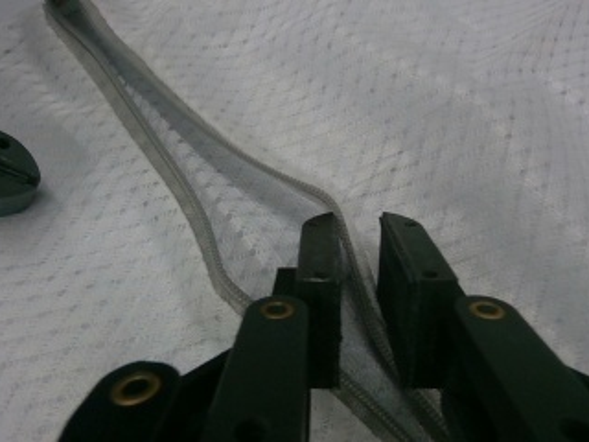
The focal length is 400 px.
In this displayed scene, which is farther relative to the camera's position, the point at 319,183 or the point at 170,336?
the point at 319,183

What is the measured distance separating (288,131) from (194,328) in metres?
0.071

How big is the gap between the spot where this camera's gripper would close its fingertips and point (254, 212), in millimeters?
30

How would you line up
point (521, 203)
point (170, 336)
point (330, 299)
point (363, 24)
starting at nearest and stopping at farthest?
1. point (330, 299)
2. point (170, 336)
3. point (521, 203)
4. point (363, 24)

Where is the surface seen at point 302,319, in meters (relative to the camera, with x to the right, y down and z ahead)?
(0.001, 0.016, 0.064)

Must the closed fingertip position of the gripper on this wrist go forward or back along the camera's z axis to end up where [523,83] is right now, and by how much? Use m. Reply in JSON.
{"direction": "forward", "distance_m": 0.021}

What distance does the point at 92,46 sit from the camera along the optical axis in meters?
0.153

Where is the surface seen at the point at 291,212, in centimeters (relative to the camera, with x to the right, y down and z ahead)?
(0.0, -0.2, 10.6)

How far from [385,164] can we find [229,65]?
6.9cm

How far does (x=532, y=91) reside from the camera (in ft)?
0.430

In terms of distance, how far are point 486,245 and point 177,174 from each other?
0.294ft

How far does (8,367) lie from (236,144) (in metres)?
0.088

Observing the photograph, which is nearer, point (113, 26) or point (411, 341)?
point (411, 341)

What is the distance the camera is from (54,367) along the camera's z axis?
9.8 cm

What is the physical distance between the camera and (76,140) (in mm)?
139

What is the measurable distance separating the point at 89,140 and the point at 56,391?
0.080 metres

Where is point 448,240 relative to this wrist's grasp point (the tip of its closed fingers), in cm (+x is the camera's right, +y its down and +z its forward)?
(2.7, -0.1, 0.0)

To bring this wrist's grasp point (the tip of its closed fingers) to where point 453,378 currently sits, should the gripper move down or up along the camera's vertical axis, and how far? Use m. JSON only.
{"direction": "down", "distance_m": 0.021}

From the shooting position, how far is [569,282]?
0.340ft

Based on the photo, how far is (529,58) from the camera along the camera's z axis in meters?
0.138

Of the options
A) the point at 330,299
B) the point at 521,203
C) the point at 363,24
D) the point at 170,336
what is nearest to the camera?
the point at 330,299

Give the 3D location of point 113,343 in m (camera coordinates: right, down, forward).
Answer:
(-0.041, 0.028, 0.093)

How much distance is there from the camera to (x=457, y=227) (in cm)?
11.4

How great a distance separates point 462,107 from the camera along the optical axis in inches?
5.07

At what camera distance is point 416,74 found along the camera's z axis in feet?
0.448

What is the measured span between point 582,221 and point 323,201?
0.252ft

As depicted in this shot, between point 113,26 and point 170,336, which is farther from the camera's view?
point 113,26
